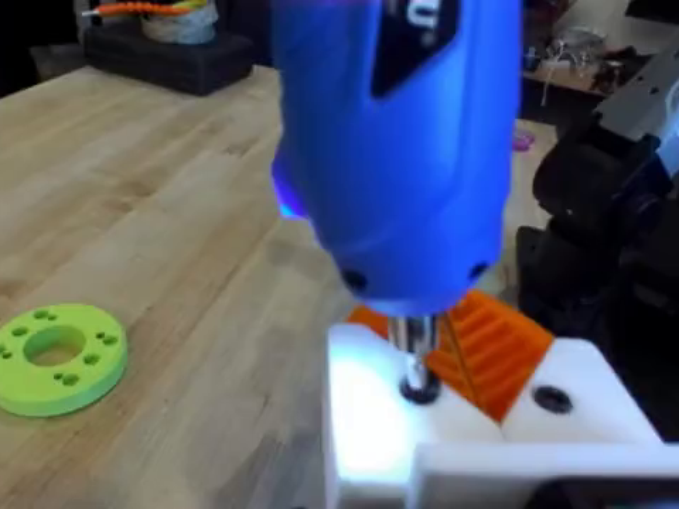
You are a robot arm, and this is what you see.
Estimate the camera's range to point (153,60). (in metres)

approximately 0.779 m

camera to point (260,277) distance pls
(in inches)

approximately 17.7 in

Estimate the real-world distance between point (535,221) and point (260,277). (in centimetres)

approximately 33.7 cm

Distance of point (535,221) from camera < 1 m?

yes

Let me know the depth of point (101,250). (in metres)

approximately 0.449 m

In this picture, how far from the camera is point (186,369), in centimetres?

approximately 35.5 cm

